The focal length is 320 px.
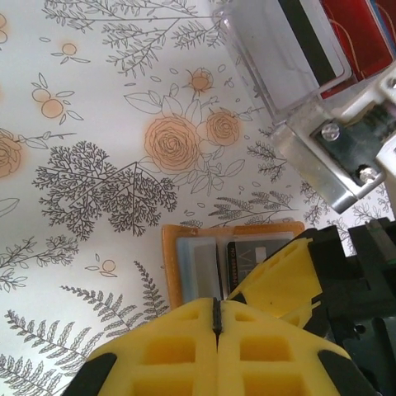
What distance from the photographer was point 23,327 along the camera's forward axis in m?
0.177

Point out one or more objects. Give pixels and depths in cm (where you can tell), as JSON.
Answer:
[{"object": "clear case", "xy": [274, 66]}, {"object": "grey card", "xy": [198, 265], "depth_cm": 21.2}, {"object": "dark card", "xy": [251, 256], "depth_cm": 22.1}]

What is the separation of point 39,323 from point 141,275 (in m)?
0.060

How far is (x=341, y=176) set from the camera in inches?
4.33

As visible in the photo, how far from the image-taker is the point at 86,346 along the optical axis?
0.611ft

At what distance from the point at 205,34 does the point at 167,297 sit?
0.643ft

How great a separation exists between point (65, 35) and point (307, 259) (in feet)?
0.664

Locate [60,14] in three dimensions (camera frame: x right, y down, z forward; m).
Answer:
(-0.089, -0.119, 0.211)

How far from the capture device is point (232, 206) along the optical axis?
23.2cm

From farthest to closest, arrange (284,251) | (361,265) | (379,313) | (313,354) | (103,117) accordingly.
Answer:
(103,117) > (284,251) > (361,265) > (379,313) > (313,354)

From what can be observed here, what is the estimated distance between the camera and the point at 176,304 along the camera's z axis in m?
0.205

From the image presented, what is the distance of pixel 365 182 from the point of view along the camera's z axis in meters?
0.105

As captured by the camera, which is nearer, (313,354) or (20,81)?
(313,354)

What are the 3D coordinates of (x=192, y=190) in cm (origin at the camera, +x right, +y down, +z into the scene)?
(-0.4, -0.5, 22.4)

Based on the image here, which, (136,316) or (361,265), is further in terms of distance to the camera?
(136,316)

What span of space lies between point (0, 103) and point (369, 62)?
0.243m

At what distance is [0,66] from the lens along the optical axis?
193mm

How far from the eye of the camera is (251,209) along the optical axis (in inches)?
9.33
